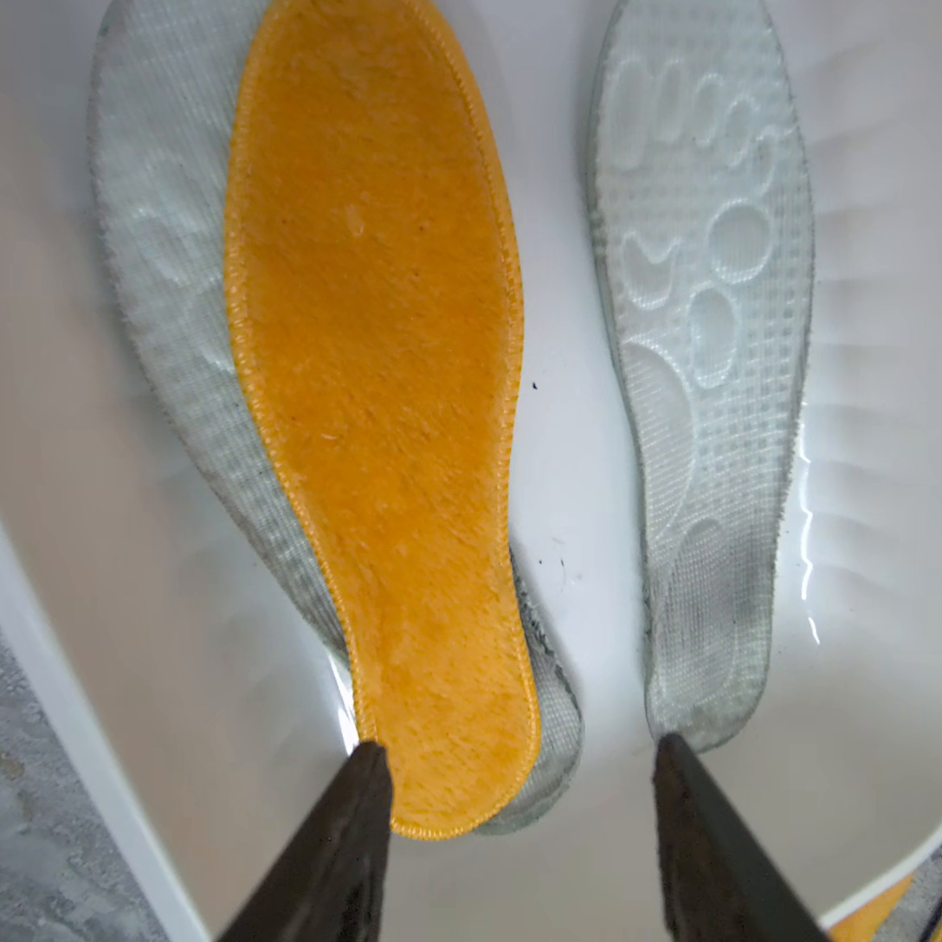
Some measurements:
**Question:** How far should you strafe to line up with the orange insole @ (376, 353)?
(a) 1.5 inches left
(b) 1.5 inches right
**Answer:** a

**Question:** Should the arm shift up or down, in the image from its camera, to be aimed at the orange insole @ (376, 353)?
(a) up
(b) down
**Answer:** a

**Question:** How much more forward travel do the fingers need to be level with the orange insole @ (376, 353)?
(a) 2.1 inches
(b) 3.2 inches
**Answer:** b

